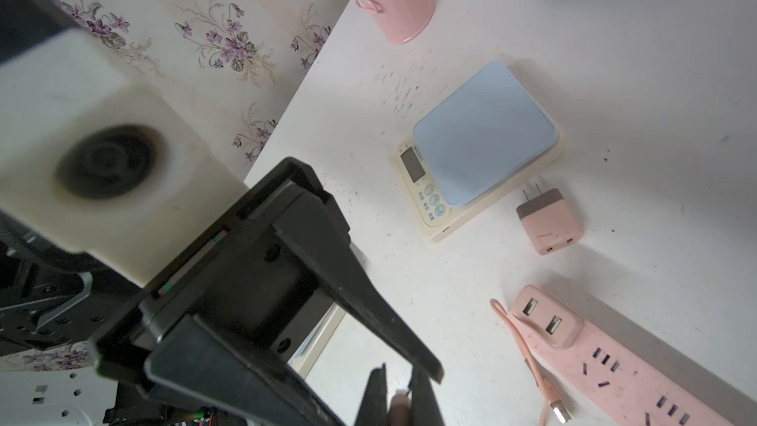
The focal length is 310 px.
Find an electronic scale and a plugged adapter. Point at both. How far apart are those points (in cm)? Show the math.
Electronic scale: at (488, 138), depth ≈ 32.8 cm
Plugged adapter: at (552, 227), depth ≈ 27.6 cm
Gap across the image ≈ 9.4 cm
Depth gap = 32.8 − 27.6 = 5.2 cm
Straight-line distance = √(gap across the image² + depth gap²) = √(9.4² + 5.2²) = 10.7 cm
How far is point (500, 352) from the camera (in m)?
0.291
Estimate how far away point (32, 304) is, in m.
0.168
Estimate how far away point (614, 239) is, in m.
0.271
